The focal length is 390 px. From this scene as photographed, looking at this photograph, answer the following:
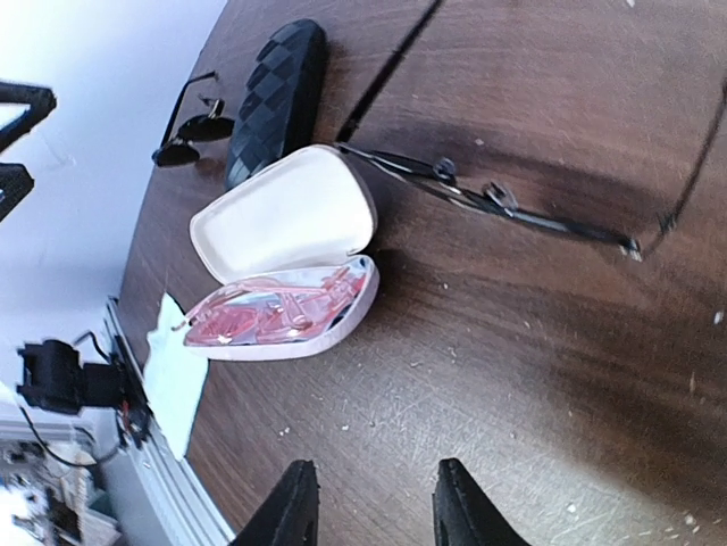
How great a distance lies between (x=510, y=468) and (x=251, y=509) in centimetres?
20.1

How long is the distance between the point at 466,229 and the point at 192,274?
0.279 metres

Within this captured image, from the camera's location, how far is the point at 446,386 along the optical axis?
0.538 feet

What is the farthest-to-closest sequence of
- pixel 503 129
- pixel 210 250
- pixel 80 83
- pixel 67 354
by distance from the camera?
pixel 80 83 → pixel 67 354 → pixel 210 250 → pixel 503 129

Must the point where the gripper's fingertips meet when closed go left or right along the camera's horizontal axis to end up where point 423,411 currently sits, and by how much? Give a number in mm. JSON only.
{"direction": "right", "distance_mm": 23}

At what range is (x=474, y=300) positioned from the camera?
16.3 centimetres

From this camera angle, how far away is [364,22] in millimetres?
248

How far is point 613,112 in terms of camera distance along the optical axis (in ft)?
0.432

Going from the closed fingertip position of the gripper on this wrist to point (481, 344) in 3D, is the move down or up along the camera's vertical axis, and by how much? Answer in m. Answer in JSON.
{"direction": "up", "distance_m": 0.023}

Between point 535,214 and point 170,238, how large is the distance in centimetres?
39.4

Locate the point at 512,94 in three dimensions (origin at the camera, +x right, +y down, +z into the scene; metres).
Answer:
(0.069, -0.084, 0.164)

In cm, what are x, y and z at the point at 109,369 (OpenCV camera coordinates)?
(-34.1, 13.0, 41.6)

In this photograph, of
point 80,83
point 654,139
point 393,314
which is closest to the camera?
point 654,139

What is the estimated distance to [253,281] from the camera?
21.7 centimetres

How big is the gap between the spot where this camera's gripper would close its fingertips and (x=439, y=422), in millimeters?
78

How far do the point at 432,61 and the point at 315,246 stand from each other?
0.127 m

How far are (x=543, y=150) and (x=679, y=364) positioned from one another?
0.104 m

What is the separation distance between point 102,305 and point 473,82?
2.236 feet

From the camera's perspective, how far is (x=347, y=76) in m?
0.247

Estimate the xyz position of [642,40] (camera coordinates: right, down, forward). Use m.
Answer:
(0.124, -0.104, 0.122)

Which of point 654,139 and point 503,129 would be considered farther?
point 503,129

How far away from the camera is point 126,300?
504 millimetres

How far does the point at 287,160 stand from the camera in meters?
0.189

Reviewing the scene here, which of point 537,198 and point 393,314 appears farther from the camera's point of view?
point 393,314

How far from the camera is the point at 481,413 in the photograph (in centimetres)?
15.1

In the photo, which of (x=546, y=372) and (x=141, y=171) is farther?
(x=141, y=171)

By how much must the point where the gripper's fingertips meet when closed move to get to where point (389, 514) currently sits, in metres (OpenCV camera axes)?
(0.008, 0.069, 0.076)
